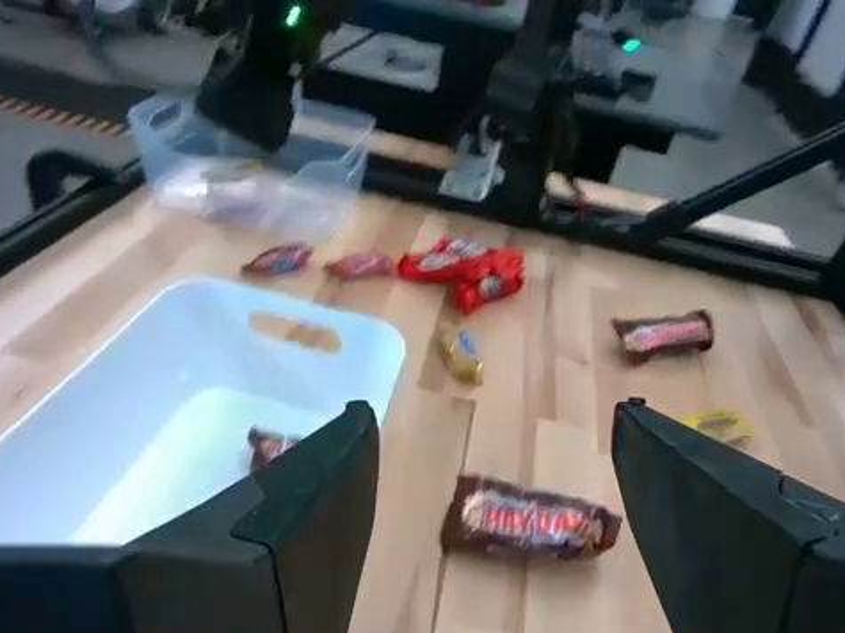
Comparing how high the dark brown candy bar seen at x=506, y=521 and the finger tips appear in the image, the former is lower.
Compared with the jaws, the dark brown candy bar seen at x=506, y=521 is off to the right.
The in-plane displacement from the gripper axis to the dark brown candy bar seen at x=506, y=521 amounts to 2.1 centimeters right and 14.5 centimeters down.
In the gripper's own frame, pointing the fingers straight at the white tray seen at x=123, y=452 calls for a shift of 18.3 centimeters left and 11.3 centimeters down.
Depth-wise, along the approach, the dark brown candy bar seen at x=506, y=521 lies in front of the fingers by 15.3 centimeters.
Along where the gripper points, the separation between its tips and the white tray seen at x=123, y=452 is 16.7 centimeters.
